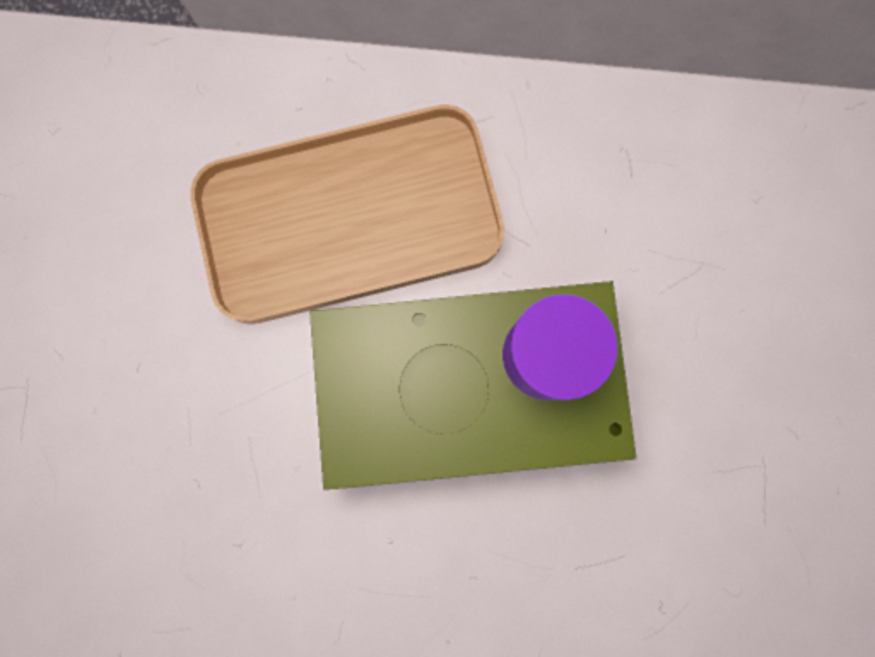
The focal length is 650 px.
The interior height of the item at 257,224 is 11 mm.
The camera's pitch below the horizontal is 83°.
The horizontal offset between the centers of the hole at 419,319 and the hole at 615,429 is 106 mm.
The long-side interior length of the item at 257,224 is 154 mm.
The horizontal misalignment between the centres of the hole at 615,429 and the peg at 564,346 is 47 mm.
